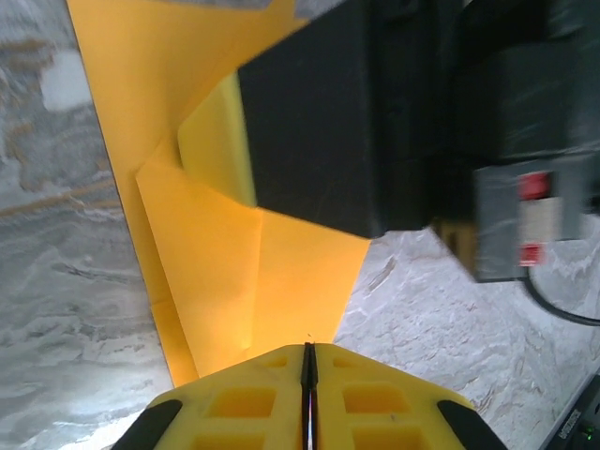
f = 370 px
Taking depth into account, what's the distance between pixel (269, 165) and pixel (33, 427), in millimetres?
97 millimetres
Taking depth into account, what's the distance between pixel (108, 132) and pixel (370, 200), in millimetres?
82 millimetres
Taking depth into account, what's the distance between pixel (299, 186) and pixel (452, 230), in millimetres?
39 millimetres
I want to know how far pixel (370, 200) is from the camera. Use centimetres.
9.4 centimetres
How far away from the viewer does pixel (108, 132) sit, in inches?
4.4 inches
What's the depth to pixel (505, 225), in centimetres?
7.1 centimetres
